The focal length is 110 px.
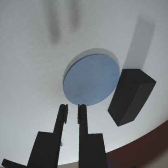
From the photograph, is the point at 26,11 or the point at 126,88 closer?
the point at 26,11

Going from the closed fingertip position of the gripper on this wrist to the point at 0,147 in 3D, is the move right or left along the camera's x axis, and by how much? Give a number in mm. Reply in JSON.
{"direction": "left", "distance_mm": 211}

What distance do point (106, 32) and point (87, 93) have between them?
0.092 meters

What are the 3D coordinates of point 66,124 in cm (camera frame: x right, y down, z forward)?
(-3.4, 8.1, 19.7)

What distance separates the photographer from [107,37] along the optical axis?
0.122m

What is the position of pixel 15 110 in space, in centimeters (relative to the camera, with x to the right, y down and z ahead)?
(-10.7, 4.1, 13.6)

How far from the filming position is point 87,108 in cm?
18.9

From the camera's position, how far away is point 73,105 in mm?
172

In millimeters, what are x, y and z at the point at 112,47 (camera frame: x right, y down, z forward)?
(38, -50, 133)

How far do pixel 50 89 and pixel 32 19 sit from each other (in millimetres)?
91

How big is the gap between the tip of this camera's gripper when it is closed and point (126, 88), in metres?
0.091

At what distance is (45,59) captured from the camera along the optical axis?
0.113 m

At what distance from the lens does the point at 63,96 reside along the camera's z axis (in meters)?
0.153

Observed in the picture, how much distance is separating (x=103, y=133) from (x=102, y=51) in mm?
243

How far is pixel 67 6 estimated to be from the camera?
0.286 ft

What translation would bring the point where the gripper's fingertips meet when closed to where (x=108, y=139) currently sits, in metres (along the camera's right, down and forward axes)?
(0.099, 0.172, 0.220)

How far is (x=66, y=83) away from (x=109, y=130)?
23.0 cm

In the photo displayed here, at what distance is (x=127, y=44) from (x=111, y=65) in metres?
0.041

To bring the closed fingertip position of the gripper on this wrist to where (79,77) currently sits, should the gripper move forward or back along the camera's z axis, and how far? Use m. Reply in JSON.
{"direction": "forward", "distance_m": 0.022}

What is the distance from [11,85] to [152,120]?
606mm

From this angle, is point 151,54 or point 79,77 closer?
point 79,77

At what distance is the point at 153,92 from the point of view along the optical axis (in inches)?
10.20

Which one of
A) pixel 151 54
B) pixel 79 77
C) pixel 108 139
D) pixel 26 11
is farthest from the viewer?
pixel 108 139

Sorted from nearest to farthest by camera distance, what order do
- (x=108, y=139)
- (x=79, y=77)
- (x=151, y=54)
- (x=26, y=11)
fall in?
1. (x=26, y=11)
2. (x=79, y=77)
3. (x=151, y=54)
4. (x=108, y=139)

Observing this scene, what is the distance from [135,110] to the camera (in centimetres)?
16.8

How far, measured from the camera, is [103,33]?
0.388 feet
